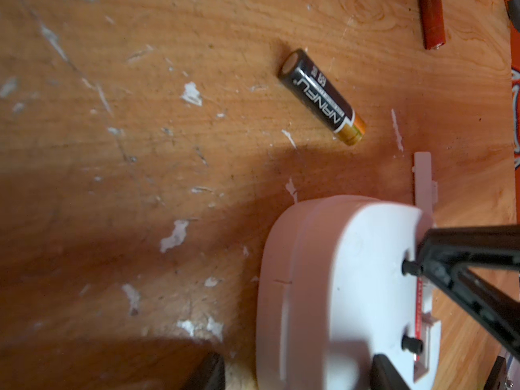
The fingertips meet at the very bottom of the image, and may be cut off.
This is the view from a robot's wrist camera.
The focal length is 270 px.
Tell me the sideways offset of the red battery located at (418, 312) relative to the end effector.
a. right by 0.05 m
b. left by 0.05 m
Answer: a.
After going 0.011 m forward, am I still short of the red battery located at (418, 312)?
a. No
b. Yes
Answer: b.
